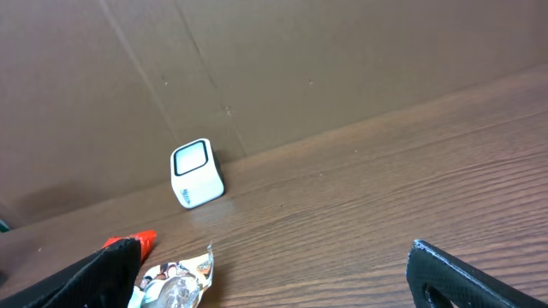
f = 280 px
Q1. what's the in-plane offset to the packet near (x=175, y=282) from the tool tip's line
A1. 11cm left; 21cm down

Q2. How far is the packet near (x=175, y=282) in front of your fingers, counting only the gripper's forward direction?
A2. 16cm

